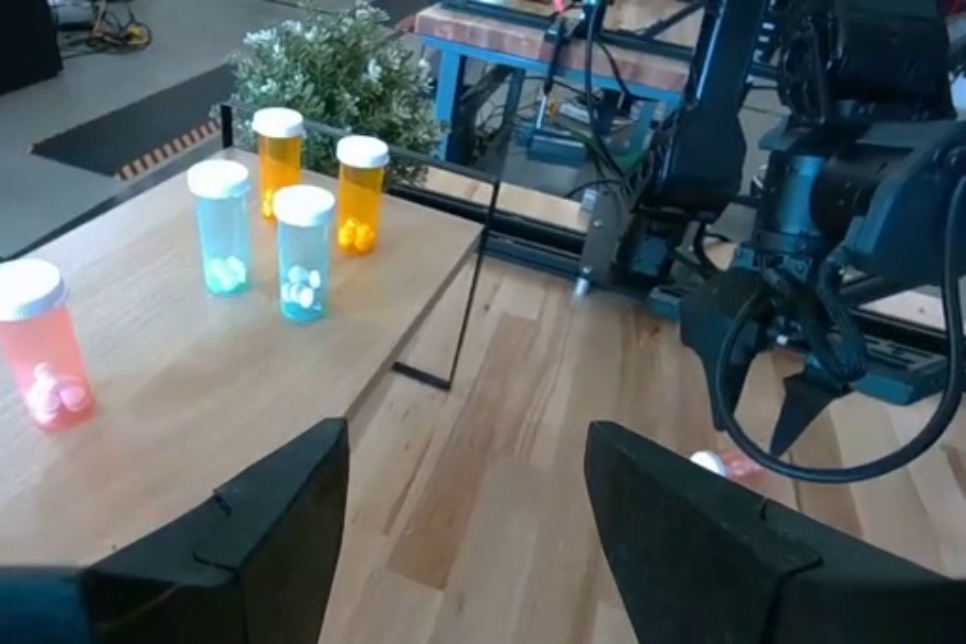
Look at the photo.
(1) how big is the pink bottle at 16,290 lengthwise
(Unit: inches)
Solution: Around 2.6in.
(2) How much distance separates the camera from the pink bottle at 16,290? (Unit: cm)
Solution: Around 19.9cm.
